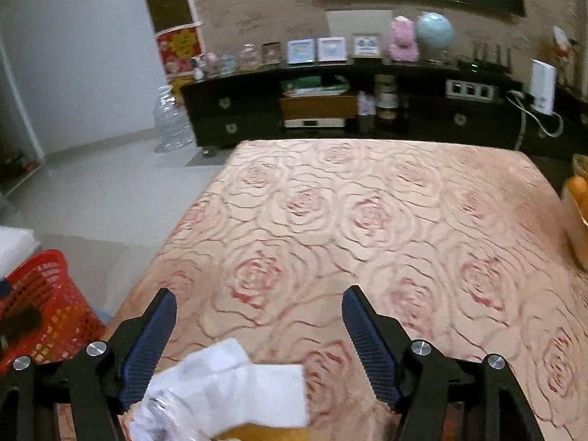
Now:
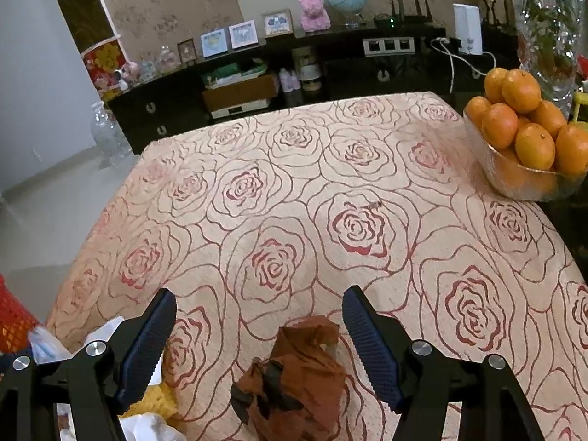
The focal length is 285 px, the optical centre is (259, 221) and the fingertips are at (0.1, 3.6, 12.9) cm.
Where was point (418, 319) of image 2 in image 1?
[524, 368]
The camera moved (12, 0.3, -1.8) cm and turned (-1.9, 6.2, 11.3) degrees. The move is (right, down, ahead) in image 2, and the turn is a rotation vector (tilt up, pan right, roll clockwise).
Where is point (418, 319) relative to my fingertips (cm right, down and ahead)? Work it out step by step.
Same point in image 1: (524, 368)
Lens distortion: too large to triangulate
Estimated depth ~ 18.9 cm
Right of the camera ~ 12.6 cm
Down from the camera ~ 7.8 cm
Offset = (right, down, depth) - fingertips = (12.6, 7.8, 18.9) - (0.1, 3.6, 12.9) = (12.5, 4.2, 6.0) cm
Would the fingertips close on that exact spot? no
